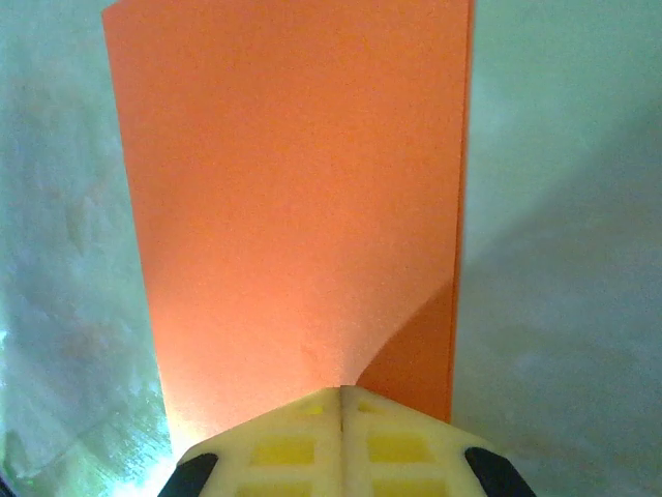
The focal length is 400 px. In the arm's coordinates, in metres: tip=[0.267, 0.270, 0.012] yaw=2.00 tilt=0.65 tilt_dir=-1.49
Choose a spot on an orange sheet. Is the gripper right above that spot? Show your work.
Orange sheet: at (293, 129)
Spot straight below the gripper: (347, 401)
Offset right in the picture ≈ -0.011 m
Offset up in the picture ≈ 0.061 m
Picture right, in the arm's axes = (cos(yaw), sin(yaw)) = (cos(2.00), sin(2.00)) = (-0.416, 0.909)
Picture up, in the arm's axes = (-sin(yaw), cos(yaw)) = (-0.909, -0.416)
Move = offset right × picture right + offset up × picture up = -0.011 × (-0.416, 0.909) + 0.061 × (-0.909, -0.416) = (-0.051, -0.035) m
Target = tip + move = (0.267, 0.270) + (-0.051, -0.035) = (0.216, 0.235) m
Distance to move = √((-0.051)² + (-0.035)²) = 0.062 m
Lined up (within 0.02 m)? 0.062 ≥ 0.02, so no
